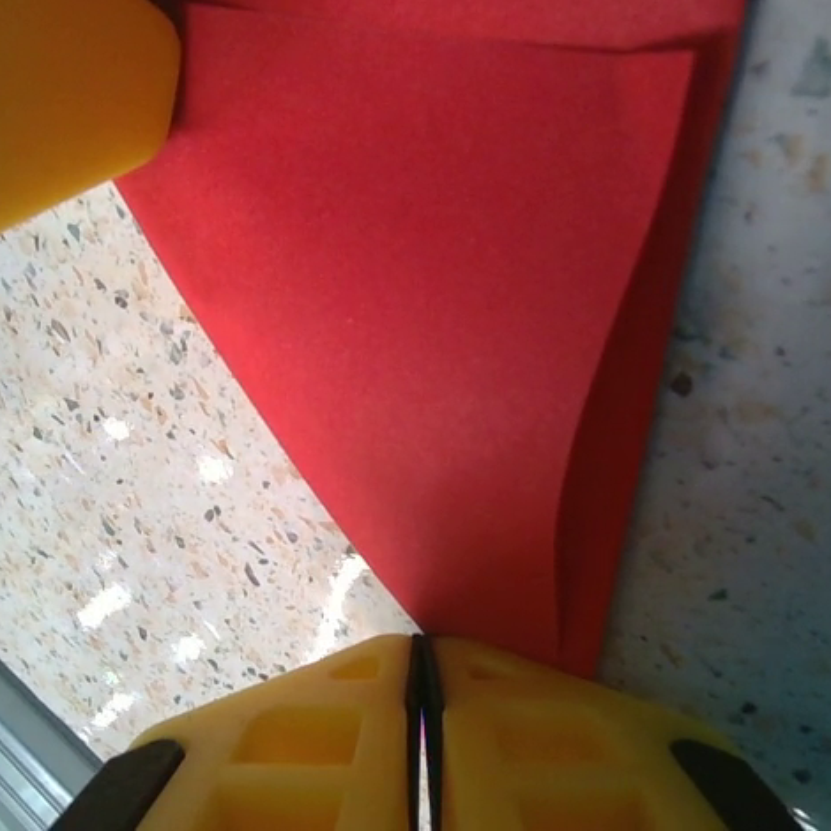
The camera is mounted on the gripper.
How much should the claw move across and up or down to aim at the folded paper at pixel (430,301) (inches)? Answer in JSON. Positive means right and down.

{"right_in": 0.0, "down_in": -2.0}

